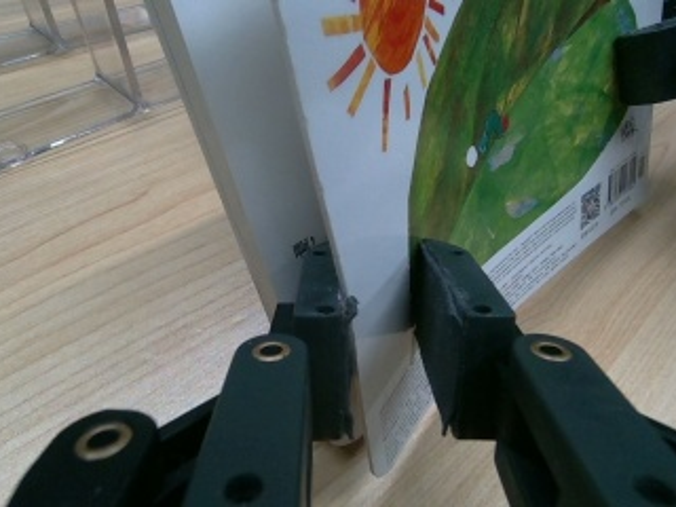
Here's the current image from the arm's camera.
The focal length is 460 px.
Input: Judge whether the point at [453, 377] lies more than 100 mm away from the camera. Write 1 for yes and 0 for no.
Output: 0
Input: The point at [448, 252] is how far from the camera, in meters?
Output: 0.093
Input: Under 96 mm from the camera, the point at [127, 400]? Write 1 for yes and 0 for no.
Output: 0
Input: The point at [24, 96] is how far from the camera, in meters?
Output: 0.248
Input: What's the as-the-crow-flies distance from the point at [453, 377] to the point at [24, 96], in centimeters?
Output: 27.7
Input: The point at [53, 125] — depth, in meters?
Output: 0.228
